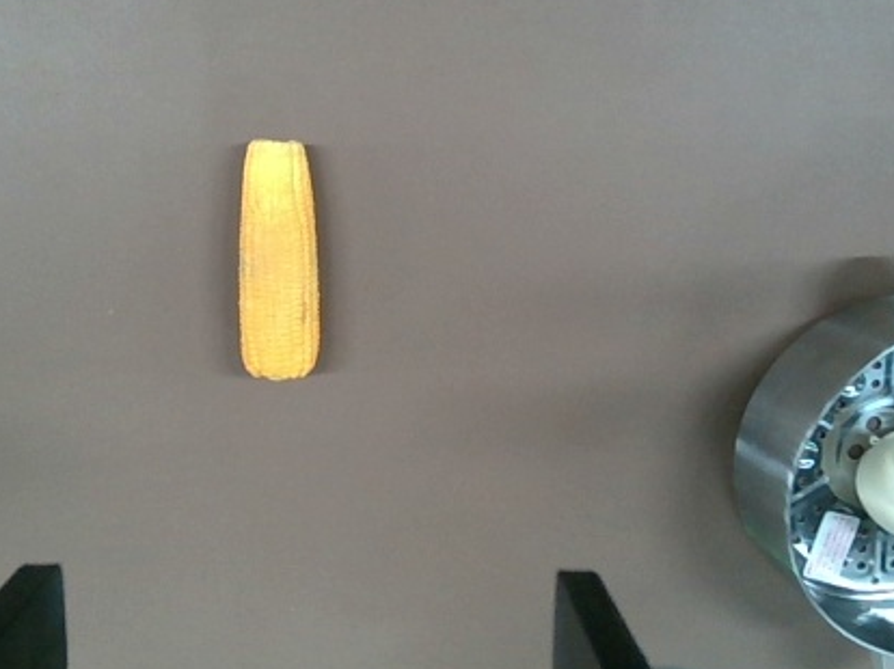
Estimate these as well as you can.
> is the corn over 20 millimeters wide
Return a boolean.
true
